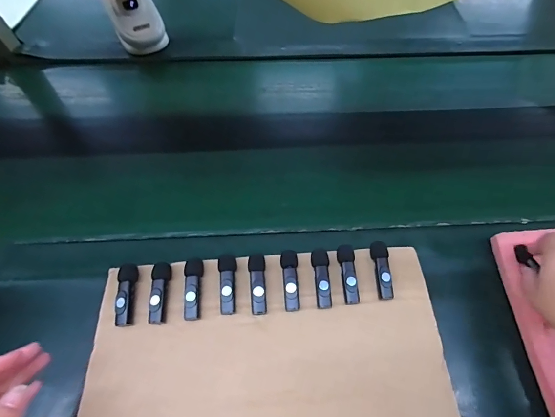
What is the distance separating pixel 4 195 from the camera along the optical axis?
64.1 cm

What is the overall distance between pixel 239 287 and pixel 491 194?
398 mm

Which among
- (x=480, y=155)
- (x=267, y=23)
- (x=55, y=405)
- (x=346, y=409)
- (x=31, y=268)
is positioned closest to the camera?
(x=346, y=409)

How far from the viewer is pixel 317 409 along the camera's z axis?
320 mm

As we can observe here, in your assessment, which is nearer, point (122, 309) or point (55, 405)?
point (122, 309)

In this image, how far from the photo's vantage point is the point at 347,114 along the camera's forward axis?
1.915 ft

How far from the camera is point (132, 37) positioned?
668 millimetres

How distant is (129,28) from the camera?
2.180 feet

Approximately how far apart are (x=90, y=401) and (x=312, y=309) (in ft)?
0.737

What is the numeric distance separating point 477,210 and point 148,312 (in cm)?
45.1

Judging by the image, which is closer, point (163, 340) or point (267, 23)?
point (163, 340)

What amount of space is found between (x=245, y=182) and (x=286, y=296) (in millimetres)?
228

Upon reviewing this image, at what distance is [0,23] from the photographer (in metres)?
0.670

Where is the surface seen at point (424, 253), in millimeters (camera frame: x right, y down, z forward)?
(192, 59, 428)

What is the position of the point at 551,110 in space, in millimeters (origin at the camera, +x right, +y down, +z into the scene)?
(507, -181, 584)

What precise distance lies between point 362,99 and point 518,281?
38.0 centimetres

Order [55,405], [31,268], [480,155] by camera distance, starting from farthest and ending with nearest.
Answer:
[480,155]
[31,268]
[55,405]

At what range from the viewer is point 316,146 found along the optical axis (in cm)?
59.3

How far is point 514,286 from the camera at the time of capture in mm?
385

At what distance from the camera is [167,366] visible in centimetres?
34.7

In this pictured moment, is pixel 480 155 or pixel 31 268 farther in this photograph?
pixel 480 155

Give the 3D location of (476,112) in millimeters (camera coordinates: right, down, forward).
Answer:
(346, -166, 559)

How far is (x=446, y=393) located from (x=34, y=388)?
0.383 metres
